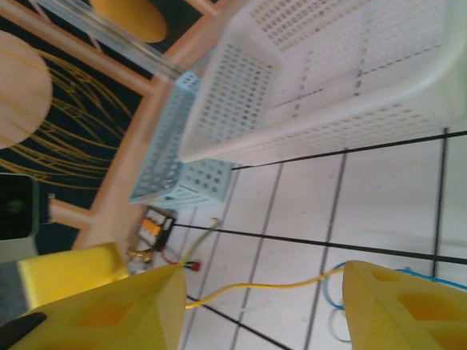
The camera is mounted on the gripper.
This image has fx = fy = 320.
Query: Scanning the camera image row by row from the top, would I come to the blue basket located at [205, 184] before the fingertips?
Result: yes
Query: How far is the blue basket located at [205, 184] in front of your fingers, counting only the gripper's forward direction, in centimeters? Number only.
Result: 33.6
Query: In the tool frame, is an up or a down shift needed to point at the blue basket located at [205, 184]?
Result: down
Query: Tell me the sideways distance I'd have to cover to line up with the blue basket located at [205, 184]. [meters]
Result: left: 0.078
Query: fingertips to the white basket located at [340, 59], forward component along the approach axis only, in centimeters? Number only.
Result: 35.5
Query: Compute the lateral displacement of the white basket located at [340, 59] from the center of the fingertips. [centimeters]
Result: right: 10.6
